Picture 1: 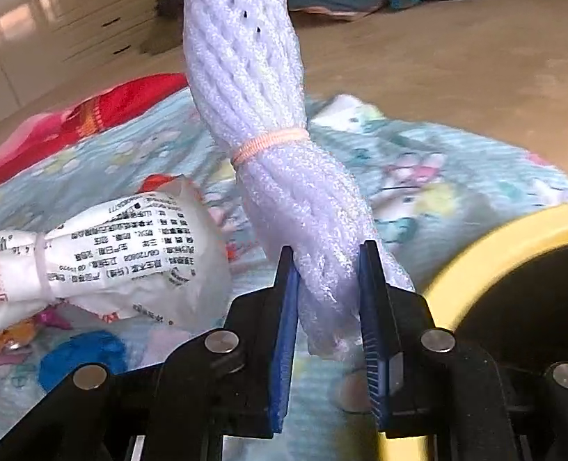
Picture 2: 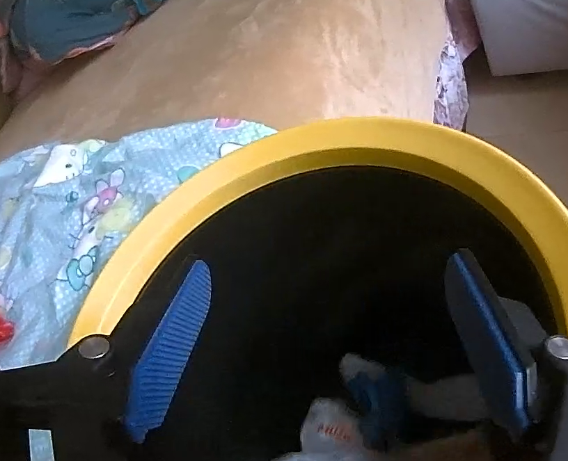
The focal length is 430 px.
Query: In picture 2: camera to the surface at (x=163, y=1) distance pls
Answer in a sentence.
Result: The surface at (x=163, y=1) has a depth from the camera of 962 mm.
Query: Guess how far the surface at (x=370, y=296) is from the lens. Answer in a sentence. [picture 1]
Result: The depth of the surface at (x=370, y=296) is 97 mm.
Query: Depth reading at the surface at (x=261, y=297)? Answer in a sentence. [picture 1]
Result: The z-distance from the camera to the surface at (x=261, y=297) is 97 mm.
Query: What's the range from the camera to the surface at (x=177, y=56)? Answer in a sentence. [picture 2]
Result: Measured from the camera, the surface at (x=177, y=56) is 595 mm away.
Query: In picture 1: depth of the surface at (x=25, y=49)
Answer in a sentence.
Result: Measured from the camera, the surface at (x=25, y=49) is 2202 mm away.
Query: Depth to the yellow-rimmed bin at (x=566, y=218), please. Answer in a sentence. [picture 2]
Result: The yellow-rimmed bin at (x=566, y=218) lies at roughly 135 mm from the camera.
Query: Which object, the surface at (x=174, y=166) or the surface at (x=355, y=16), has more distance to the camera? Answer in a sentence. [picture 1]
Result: Looking at the surface at (x=174, y=166) and the surface at (x=355, y=16), the one further back is the surface at (x=355, y=16).
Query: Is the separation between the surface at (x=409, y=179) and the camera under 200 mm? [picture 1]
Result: No.
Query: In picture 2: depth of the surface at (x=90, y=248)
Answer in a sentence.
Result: The depth of the surface at (x=90, y=248) is 321 mm.
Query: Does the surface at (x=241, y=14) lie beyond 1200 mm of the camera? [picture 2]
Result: No.
